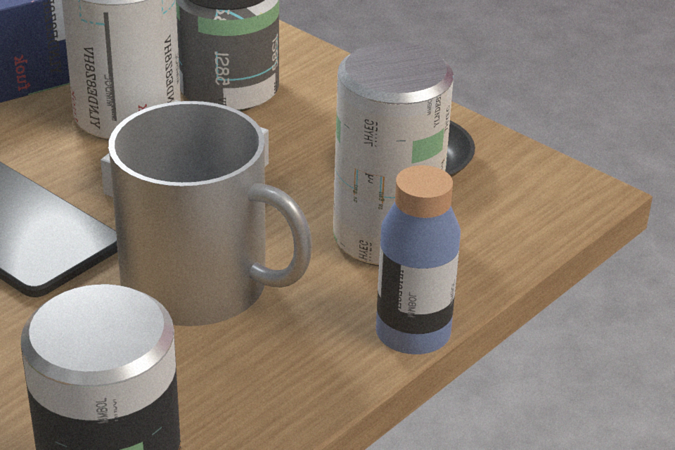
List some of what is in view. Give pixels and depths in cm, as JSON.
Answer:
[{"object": "can", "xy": [384, 134], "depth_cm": 78.2}, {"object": "bottle", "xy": [418, 263], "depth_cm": 74.2}]

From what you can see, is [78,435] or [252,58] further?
[252,58]

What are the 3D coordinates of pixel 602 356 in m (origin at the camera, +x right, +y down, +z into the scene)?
(0.366, 0.181, 1.923)

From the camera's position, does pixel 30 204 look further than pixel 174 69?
No

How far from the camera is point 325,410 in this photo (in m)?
0.742

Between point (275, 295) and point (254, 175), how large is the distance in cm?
9.0

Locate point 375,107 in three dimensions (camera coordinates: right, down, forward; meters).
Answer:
(0.021, -0.065, 0.774)

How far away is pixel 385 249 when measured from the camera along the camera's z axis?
2.463 ft

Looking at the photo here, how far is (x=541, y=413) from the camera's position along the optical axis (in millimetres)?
1828

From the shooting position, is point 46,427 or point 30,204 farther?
point 30,204

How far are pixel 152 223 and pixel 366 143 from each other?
13.0 centimetres

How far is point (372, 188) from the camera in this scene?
80.6 centimetres

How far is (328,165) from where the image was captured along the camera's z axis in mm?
929

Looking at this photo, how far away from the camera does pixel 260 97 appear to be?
97.6cm

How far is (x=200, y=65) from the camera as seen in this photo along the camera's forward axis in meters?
0.955

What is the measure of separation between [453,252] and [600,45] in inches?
77.45

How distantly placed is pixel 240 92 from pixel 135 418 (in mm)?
404

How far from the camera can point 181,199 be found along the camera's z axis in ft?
2.433
